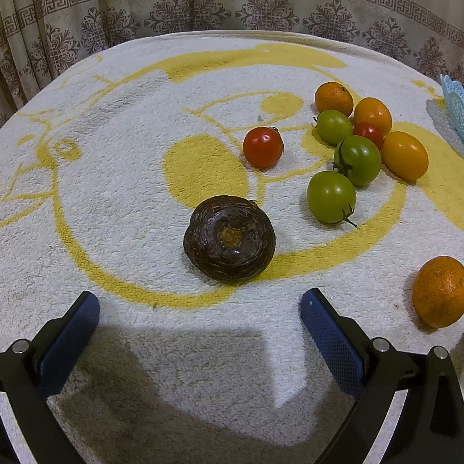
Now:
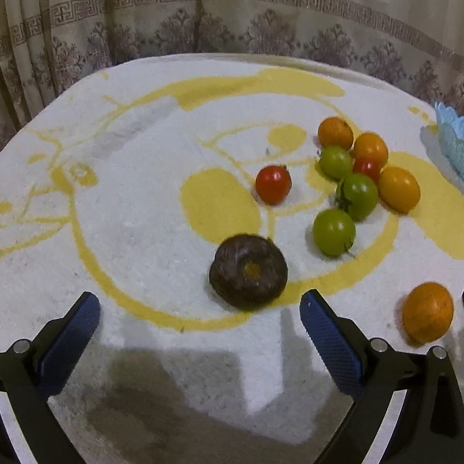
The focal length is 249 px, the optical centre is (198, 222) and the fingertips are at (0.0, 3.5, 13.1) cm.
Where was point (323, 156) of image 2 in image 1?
[320, 120]
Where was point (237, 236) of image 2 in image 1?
[215, 198]
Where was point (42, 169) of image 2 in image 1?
[29, 149]
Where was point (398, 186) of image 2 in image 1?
[404, 152]
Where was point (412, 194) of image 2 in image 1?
[419, 161]
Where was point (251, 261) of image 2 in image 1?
[229, 226]
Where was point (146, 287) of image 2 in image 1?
[120, 258]
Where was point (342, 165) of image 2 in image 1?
[340, 129]
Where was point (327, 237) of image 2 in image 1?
[323, 202]
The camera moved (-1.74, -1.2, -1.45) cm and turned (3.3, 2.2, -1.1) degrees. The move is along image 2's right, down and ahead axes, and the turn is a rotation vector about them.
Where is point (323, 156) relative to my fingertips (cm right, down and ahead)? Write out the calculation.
Match in image 1: (320, 120)
Lens distortion: too large to triangulate
Estimated depth ≈ 19.2 cm
Right of the camera ≈ 10.9 cm
Down from the camera ≈ -5.7 cm
Offset = (right, down, depth) − fingertips = (10.9, -5.7, 19.2) − (0.0, 3.5, 13.1) = (10.9, -9.2, 6.1) cm
Between the fingers? no
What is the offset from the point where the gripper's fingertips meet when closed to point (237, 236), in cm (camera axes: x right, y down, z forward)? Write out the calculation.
Match in image 1: (215, 198)
Lens distortion: small
With the camera's turn undone = (215, 198) rotated by (-3.3, -2.2, 1.1) degrees = (206, 213)
Parallax in x = 206 − 237 = -31 px
Pixels from centre = 206 − 198 = 8 px
Depth = (focal length × move right − pixels from centre × move ahead) ÷ parallax = (249 × (-1.74) − 8 × (-1.45)) ÷ (-31) = (-433.26 − (-11.6)) ÷ (-31) = -421.66 ÷ (-31) = 13.6 cm
Right of the camera = (x − centre x) × depth ÷ focal length = (237 − 198) × 13.6 ÷ 249 = 2.1 cm
Down from the camera = (y − centre y) × depth ÷ focal length = (236 − 222) × 13.6 ÷ 249 = 0.8 cm
Offset = (right, down, depth) − fingertips = (2.1, 0.8, 13.6) − (0.0, 3.5, 13.1) = (2.1, -2.7, 0.5) cm
Between the fingers? no
